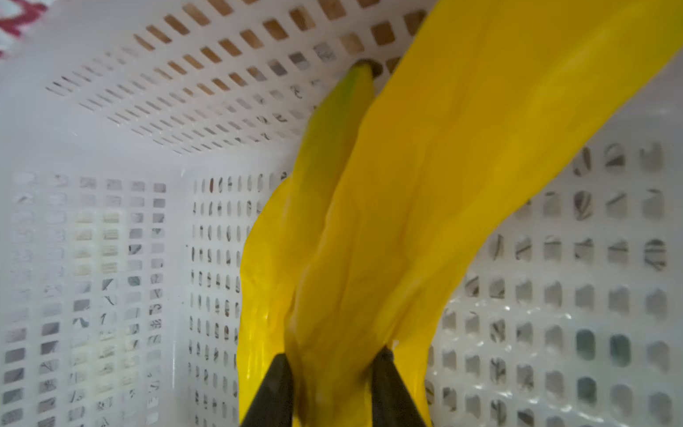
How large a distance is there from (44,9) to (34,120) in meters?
0.055

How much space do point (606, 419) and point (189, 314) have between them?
240 mm

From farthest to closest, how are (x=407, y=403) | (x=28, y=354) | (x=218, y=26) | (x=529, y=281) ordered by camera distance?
(x=28, y=354)
(x=529, y=281)
(x=218, y=26)
(x=407, y=403)

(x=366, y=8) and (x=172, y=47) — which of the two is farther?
(x=172, y=47)

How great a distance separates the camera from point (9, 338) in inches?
6.43

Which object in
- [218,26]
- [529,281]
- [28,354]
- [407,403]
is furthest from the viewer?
[28,354]

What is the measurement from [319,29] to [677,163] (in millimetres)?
126

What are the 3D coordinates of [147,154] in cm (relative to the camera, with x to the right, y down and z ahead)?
(-13.4, -3.8, 19.8)

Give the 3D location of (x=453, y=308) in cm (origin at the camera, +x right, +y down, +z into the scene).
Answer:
(5.1, 4.0, 13.8)

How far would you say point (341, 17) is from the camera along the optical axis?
8.8 centimetres

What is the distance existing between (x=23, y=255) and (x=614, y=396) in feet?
0.957

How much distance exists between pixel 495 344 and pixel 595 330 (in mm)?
35

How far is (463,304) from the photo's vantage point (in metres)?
0.136

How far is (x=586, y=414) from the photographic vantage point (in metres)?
0.116

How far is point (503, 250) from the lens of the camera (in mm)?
129

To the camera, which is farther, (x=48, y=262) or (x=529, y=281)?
(x=48, y=262)

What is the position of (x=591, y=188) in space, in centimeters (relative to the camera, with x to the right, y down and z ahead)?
(9.4, -0.9, 11.4)

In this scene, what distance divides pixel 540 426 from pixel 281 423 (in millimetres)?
112

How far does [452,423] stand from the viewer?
0.137m

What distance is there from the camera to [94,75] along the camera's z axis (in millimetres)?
136

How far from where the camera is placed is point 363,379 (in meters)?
0.086

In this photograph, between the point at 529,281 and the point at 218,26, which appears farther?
the point at 529,281

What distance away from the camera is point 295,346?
0.282ft
